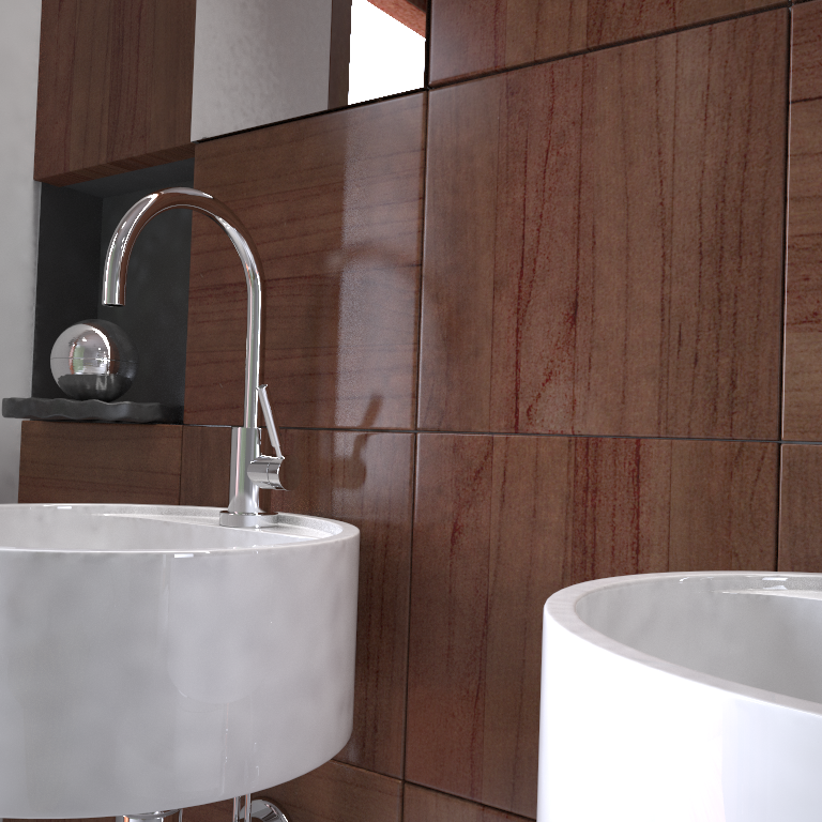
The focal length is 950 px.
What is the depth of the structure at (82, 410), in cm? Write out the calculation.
Endpoints: (1, 408), (183, 413)
Physical size ≈ 22.1 cm
Apparent size = sqrt((183 - 1)^2 + (413 - 408)^2) = 182 px
Distance from the camera = focal length * physical size / apparent size = 950 * 22.1 / 182 = 115.4 cm
